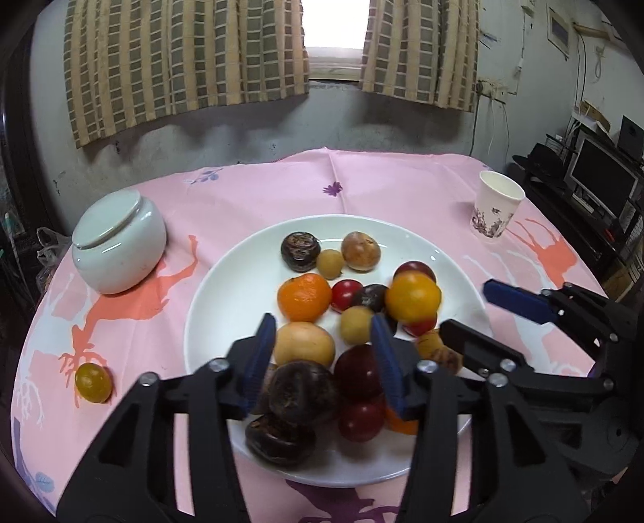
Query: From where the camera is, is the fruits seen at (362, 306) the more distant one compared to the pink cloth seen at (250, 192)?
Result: No.
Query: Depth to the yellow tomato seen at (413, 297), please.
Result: Roughly 0.160m.
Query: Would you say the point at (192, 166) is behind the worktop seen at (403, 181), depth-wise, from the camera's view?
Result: Yes.
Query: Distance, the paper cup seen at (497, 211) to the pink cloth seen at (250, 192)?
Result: Looks like 0.349m.
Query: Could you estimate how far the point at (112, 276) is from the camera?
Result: Depth: 0.198m.
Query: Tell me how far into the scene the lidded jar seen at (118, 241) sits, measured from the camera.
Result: The camera is 0.195m from the lidded jar seen at (118, 241).
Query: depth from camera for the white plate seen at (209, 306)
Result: Around 0.196m.
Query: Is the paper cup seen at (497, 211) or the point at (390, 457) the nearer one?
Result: Should be the point at (390, 457).
